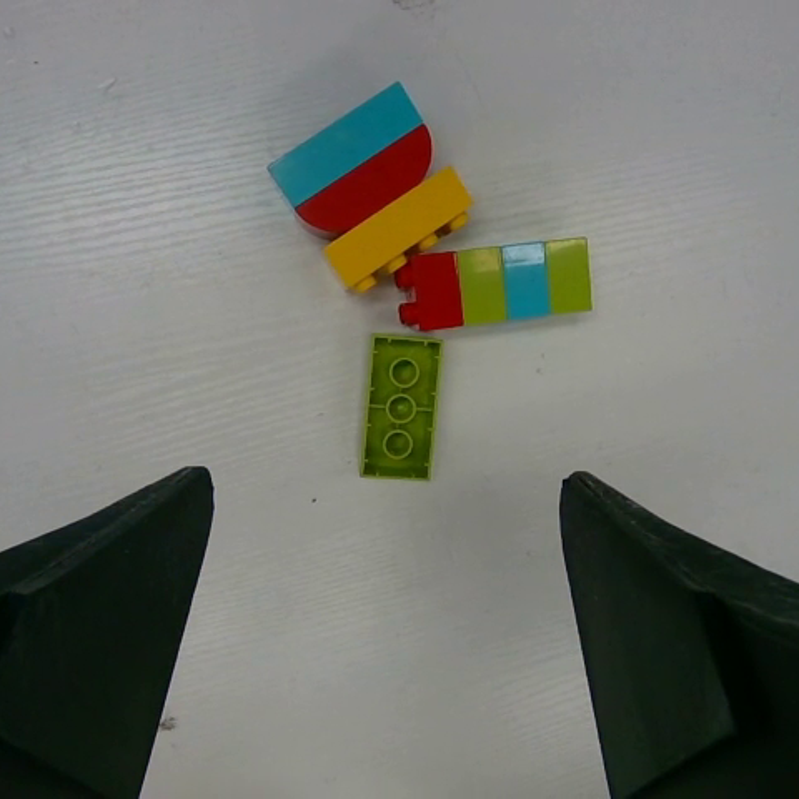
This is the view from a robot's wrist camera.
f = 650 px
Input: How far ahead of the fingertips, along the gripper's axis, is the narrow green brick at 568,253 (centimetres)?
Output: ~14.3 cm
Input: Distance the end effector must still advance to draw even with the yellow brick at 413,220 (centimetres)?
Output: ~14.6 cm
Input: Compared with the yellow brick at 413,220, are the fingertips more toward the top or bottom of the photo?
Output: bottom
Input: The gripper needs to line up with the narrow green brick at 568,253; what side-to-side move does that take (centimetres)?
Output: 7.4 cm to the right
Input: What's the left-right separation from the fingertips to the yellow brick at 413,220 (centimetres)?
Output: 0.8 cm to the right
